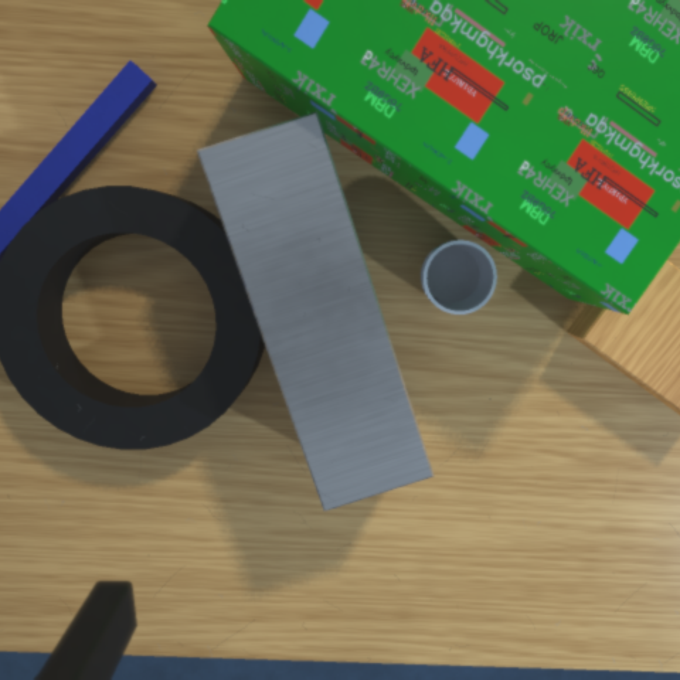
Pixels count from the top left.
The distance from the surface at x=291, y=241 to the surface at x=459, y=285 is 0.096 m.
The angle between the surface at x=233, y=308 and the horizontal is 0°.
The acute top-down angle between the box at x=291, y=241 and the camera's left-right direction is 72°.
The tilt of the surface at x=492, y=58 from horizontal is 0°.
